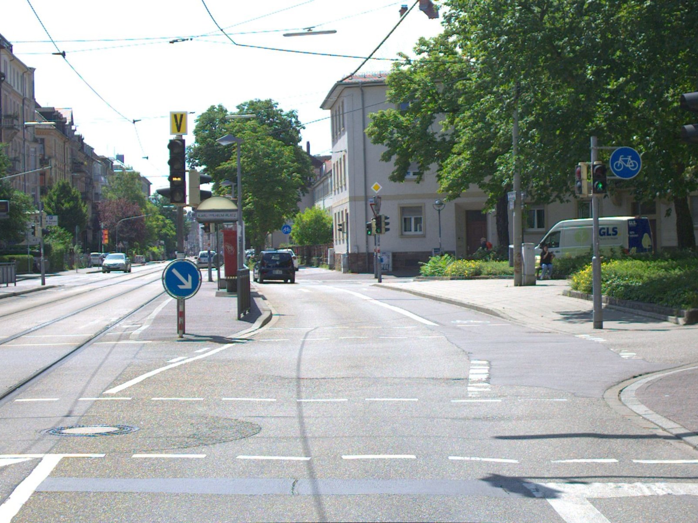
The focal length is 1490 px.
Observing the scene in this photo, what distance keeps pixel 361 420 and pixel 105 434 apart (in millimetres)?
2429

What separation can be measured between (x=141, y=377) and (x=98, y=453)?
7268 millimetres

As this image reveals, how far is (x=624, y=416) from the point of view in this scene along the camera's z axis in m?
14.1

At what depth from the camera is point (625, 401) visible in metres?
15.6

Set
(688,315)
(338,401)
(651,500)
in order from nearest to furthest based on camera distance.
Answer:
1. (651,500)
2. (338,401)
3. (688,315)

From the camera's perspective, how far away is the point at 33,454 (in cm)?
1105

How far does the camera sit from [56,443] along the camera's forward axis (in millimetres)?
11769

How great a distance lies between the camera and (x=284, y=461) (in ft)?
35.3

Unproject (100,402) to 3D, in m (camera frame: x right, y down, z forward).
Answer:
(-2.52, 1.42, 15.17)

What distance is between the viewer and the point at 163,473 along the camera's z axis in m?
10.1

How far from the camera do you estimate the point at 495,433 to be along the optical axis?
12.7 m

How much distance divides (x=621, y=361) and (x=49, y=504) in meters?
13.1

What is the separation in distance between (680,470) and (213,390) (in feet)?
23.0

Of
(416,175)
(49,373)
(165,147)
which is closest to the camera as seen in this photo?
(49,373)

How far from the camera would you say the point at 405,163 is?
241 ft

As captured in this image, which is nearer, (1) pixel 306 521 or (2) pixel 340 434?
(1) pixel 306 521

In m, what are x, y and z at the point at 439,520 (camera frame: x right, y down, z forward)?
(0.51, 1.46, 8.46)

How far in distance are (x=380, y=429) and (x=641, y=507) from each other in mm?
4130

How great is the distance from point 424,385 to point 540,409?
2.93 m

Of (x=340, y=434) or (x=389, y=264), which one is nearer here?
(x=340, y=434)

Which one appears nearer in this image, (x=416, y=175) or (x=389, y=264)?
(x=389, y=264)

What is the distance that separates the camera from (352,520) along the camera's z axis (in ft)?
27.6

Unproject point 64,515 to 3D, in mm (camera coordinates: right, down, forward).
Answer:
(-1612, 1431, 8495)
